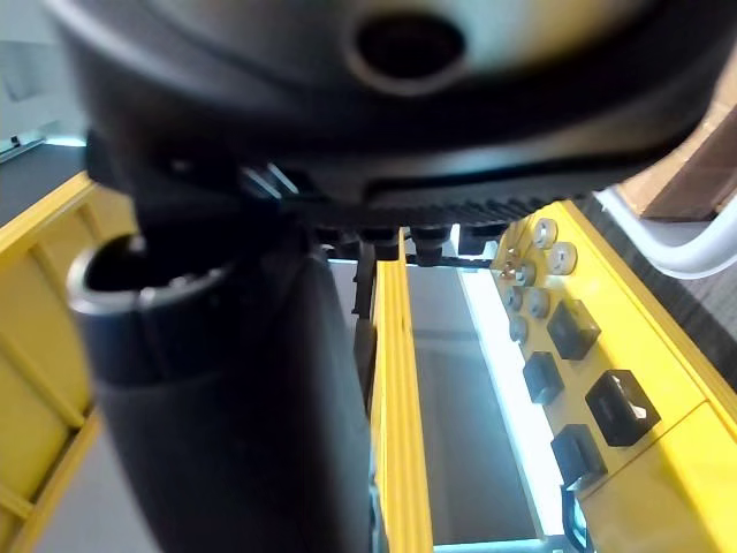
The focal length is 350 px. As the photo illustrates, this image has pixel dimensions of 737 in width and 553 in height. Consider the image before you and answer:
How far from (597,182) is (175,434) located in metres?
0.08

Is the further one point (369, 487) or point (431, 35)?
point (369, 487)

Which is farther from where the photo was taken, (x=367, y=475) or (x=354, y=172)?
(x=367, y=475)

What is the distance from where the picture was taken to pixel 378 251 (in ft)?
0.41

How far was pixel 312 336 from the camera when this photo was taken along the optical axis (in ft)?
0.20

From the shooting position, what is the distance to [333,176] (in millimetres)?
58

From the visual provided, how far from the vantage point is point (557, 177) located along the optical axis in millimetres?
61

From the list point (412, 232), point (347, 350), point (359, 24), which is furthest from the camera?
point (412, 232)

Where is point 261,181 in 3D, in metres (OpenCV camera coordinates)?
(-0.019, -0.016, 0.057)

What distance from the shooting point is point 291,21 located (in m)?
0.04

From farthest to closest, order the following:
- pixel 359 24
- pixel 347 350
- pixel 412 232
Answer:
pixel 412 232, pixel 347 350, pixel 359 24

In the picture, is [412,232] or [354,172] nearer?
[354,172]

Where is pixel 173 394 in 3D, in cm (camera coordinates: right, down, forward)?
(-2.8, 1.6, 4.9)

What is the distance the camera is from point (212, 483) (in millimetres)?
55

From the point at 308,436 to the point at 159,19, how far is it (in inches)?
2.59

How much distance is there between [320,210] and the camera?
0.214 feet

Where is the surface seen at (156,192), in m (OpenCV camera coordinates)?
(-0.035, -0.014, 0.056)

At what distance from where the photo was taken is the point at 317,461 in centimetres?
6.4

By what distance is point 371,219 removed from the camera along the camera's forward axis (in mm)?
72

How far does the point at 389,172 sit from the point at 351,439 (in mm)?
54

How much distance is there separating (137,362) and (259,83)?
0.04 meters

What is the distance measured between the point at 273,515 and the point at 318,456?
1.2cm

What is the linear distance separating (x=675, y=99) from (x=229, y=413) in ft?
0.27
